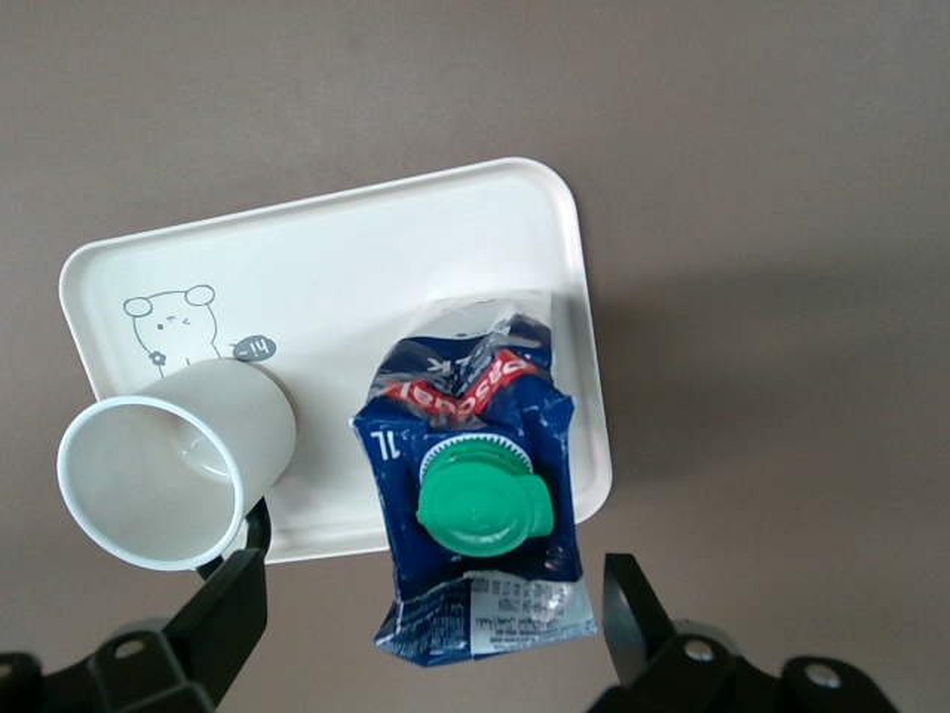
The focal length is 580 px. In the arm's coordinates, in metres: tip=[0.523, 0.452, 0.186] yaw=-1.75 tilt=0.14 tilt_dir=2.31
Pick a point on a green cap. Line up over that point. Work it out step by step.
Green cap: at (483, 501)
Going straight down, the gripper lands at: (440, 568)
Offset right in the picture ≈ 0.013 m
Offset up in the picture ≈ 0.026 m
Picture right, in the arm's axes = (cos(yaw), sin(yaw)) = (cos(-1.75), sin(-1.75)) = (-0.178, -0.984)
Picture up, in the arm's axes = (-sin(yaw), cos(yaw)) = (0.984, -0.178)
Move = offset right × picture right + offset up × picture up = 0.013 × (-0.178, -0.984) + 0.026 × (0.984, -0.178) = (0.023, -0.017) m
Goal = tip + move = (0.523, 0.452) + (0.023, -0.017) = (0.546, 0.435) m
Distance to move = √(0.023² + (-0.017)²) = 0.029 m
Lined up before the move (within 0.02 m)? 0.029 ≥ 0.02, so no
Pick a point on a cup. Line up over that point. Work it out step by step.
Cup: at (164, 467)
Going straight down, the gripper lands at: (440, 568)
Offset right in the picture ≈ -0.194 m
Offset up in the picture ≈ -0.045 m, after correcting for the viewing angle (in raw pixels, the point is above the landing spot)
Picture right, in the arm's axes = (cos(yaw), sin(yaw)) = (cos(-1.75), sin(-1.75)) = (-0.178, -0.984)
Picture up, in the arm's axes = (-sin(yaw), cos(yaw)) = (0.984, -0.178)
Move = offset right × picture right + offset up × picture up = -0.194 × (-0.178, -0.984) + (-0.045) × (0.984, -0.178) = (-0.010, 0.199) m
Goal = tip + move = (0.523, 0.452) + (-0.010, 0.199) = (0.513, 0.651) m
Distance to move = √((-0.010)² + 0.199²) = 0.199 m
Lined up before the move (within 0.02 m)? 0.199 ≥ 0.02, so no
